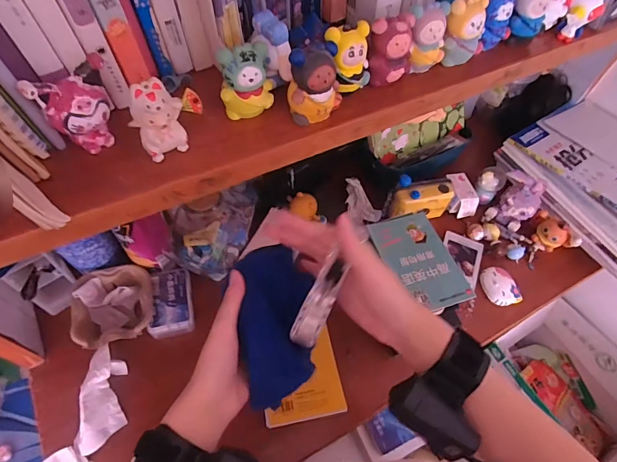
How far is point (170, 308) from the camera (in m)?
0.56
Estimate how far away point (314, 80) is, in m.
0.28
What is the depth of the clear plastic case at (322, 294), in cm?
34.5
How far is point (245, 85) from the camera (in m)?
0.28
